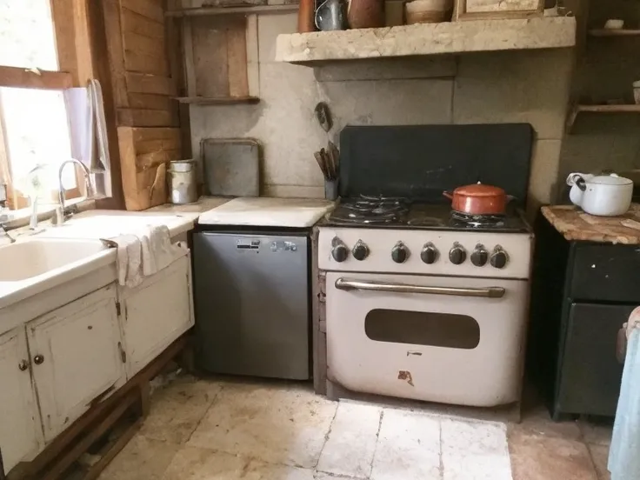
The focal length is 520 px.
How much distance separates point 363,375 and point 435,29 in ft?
4.70

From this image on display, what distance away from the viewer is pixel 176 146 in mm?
2848

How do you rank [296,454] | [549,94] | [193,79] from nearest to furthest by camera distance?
[296,454] → [549,94] → [193,79]

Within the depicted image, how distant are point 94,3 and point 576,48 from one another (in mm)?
2159

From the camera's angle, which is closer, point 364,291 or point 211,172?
point 364,291

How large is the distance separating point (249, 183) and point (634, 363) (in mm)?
1951

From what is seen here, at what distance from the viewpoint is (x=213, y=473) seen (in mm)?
1881

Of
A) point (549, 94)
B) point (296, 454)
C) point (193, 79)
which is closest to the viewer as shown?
point (296, 454)

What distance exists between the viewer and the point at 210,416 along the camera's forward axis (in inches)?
87.1

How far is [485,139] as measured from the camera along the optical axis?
8.11ft

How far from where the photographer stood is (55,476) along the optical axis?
5.46 ft

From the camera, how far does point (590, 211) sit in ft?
6.89

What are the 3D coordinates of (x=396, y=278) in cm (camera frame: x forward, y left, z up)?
(209, -30, -15)

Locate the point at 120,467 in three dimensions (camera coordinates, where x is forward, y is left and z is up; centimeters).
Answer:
(191, 73, -83)

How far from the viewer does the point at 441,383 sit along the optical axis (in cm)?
213

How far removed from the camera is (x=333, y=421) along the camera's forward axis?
2182 millimetres

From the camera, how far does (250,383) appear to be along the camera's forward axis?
2.47m

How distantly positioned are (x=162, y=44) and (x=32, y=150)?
35.3 inches

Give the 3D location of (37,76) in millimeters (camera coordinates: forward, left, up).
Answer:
(2125, 1145, 665)

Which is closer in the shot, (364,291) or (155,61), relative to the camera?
(364,291)

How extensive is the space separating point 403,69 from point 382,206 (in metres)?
0.72

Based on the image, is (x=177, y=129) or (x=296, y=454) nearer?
(x=296, y=454)

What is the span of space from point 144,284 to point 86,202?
26.9 inches
